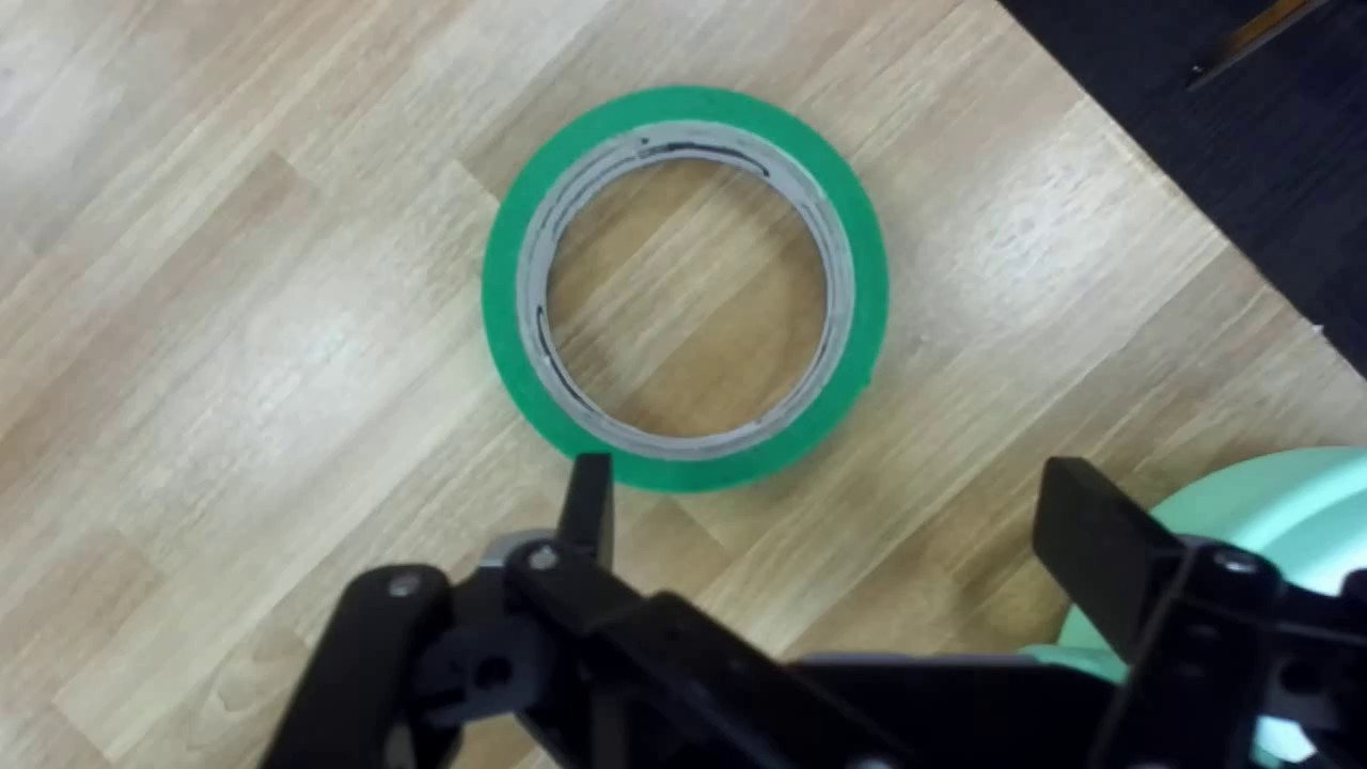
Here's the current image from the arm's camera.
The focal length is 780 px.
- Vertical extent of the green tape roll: 27 millimeters.
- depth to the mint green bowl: 167 millimeters.
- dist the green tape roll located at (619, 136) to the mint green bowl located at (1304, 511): 174 millimeters.
